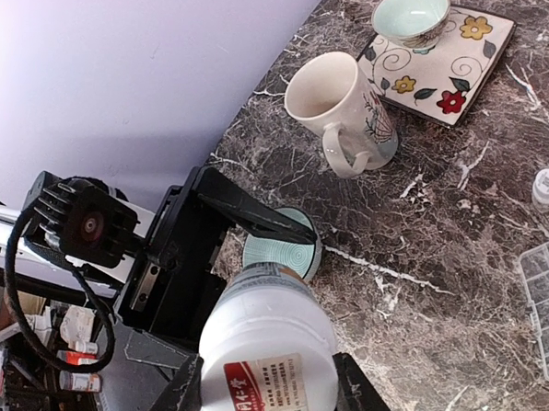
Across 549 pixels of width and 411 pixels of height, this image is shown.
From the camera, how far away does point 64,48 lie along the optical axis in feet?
1.437

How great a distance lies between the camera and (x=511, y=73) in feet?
0.989

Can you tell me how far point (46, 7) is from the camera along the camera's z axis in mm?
381

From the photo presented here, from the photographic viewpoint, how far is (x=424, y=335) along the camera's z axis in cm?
28.4

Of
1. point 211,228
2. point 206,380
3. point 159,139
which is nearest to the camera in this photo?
point 206,380

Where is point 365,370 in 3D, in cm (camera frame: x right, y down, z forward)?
(10.1, 18.2, 30.8)

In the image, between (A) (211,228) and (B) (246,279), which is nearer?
(B) (246,279)

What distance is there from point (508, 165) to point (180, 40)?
1.968 ft

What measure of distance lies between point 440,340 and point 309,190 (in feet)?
0.882

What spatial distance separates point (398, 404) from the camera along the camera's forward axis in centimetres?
26.9

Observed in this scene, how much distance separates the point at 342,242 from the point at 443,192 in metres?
0.139

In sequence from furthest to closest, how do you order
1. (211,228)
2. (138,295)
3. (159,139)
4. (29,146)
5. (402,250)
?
(159,139)
(29,146)
(402,250)
(211,228)
(138,295)

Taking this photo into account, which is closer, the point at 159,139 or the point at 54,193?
the point at 54,193

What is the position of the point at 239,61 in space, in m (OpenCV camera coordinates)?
(-0.076, -0.321, 0.650)

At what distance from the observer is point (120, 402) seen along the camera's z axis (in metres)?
0.573

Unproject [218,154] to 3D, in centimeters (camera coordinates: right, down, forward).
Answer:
(-11.5, -10.5, 64.2)

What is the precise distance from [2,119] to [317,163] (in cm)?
57.9

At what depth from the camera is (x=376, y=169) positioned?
39.4 centimetres

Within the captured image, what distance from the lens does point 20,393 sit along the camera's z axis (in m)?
1.975

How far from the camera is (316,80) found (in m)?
0.346

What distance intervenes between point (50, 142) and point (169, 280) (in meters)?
0.507

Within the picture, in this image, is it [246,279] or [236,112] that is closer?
[246,279]
